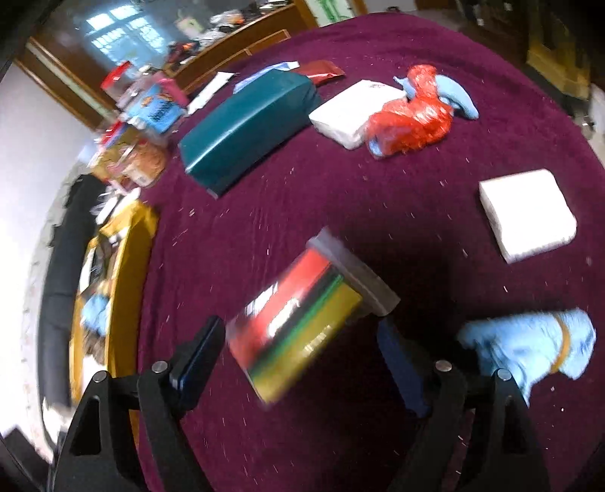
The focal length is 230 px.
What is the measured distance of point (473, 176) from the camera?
4.78 inches

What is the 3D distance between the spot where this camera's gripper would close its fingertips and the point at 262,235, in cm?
7.7

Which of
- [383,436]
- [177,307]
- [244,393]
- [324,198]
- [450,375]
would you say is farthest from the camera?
[177,307]

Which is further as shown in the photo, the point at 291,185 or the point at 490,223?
the point at 291,185

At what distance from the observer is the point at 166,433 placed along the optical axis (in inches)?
1.54

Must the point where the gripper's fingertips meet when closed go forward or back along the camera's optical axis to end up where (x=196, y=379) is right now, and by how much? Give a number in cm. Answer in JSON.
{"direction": "back", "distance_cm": 5.8}

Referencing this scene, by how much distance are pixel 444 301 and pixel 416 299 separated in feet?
0.054

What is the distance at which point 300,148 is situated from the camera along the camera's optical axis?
0.201 m

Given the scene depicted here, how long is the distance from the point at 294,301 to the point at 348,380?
0.054m

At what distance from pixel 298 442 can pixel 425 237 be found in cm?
14.5

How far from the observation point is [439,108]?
0.116 meters

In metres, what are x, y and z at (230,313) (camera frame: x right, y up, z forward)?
(-0.052, -0.043, 0.162)

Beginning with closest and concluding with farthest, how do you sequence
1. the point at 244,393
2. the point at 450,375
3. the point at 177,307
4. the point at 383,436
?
1. the point at 450,375
2. the point at 383,436
3. the point at 244,393
4. the point at 177,307

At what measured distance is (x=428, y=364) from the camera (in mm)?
69

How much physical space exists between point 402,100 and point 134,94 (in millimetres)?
517

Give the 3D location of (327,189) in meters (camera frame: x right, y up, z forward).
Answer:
(0.020, 0.048, 0.168)

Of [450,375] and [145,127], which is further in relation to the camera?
[145,127]

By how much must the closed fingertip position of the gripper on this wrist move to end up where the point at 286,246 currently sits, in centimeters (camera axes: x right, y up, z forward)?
(-1.1, 4.2, 3.5)

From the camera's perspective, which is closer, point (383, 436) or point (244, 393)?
point (383, 436)

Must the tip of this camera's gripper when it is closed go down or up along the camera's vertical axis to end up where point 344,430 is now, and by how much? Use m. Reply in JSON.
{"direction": "down", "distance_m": 0.061}

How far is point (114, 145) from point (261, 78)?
271 millimetres

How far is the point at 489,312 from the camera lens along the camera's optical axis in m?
0.092

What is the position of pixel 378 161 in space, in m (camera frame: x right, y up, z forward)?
(0.058, 0.070, 0.159)

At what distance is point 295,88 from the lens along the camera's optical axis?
0.172 meters

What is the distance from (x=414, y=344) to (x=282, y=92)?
0.697 feet

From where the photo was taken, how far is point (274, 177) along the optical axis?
0.199 m

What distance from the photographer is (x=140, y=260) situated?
23.2 cm
